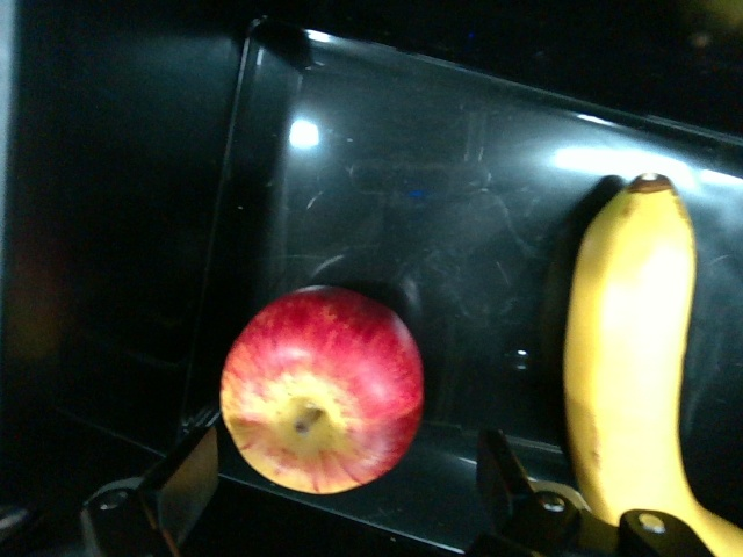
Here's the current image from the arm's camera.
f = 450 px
<question>Estimate the camera's range to the banana.</question>
<answer>15.8 cm.</answer>
<question>I'm about to grab the apple. How wide is it?</question>
<answer>7.0 cm.</answer>
